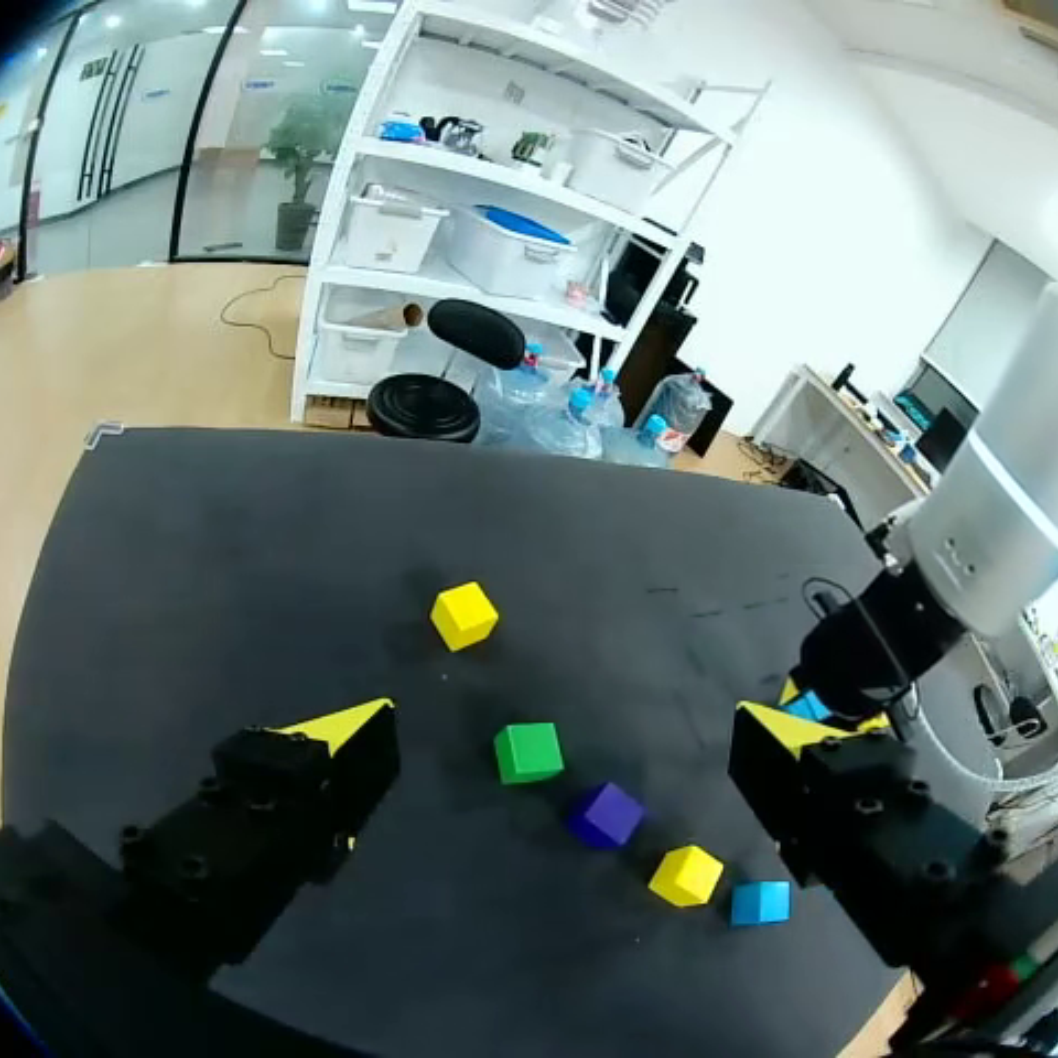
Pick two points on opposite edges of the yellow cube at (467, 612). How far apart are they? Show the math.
Real size ≈ 4.1 cm
Endpoints: (437, 631), (490, 599)
Size in the image = √((490 − 437)² + (631 − 599)²) = 62 px
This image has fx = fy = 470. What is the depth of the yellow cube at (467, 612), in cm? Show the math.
Distance = focal length × real size / size in the image = 470 × 4.1 / 62 = 31.1 cm
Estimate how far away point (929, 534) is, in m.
0.20
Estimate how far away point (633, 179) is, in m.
1.12
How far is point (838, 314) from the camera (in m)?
2.12
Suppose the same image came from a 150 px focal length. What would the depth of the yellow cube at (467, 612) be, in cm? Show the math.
Distance = focal length × real size / size in the image = 150 × 4.1 / 62 = 9.9 cm
